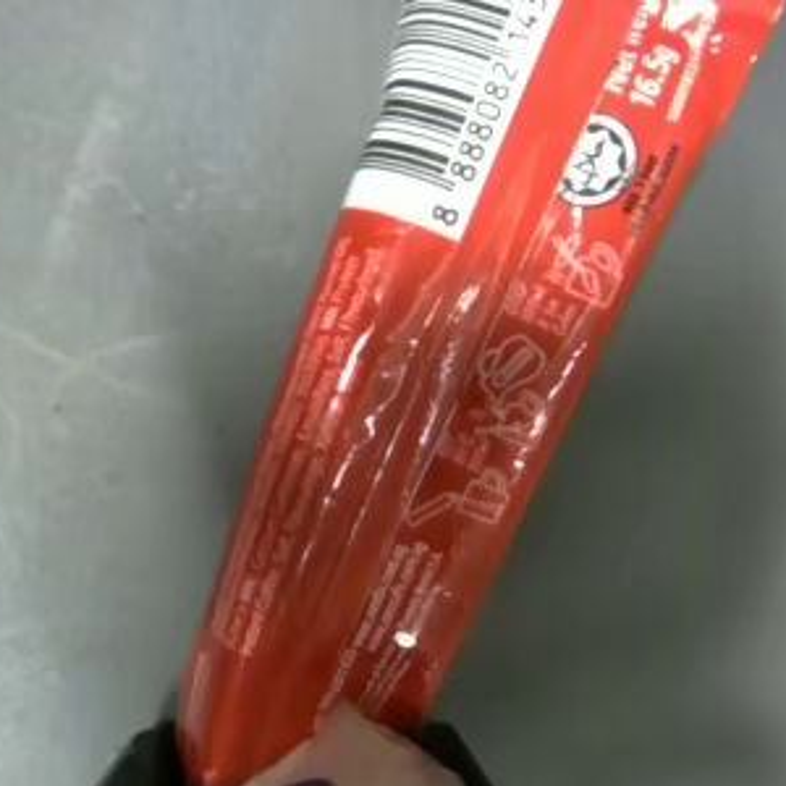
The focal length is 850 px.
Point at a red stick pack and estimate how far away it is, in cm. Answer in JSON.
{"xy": [554, 100], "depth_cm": 7.3}
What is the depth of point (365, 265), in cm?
7.7
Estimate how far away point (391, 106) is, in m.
0.076
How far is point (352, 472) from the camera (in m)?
0.078
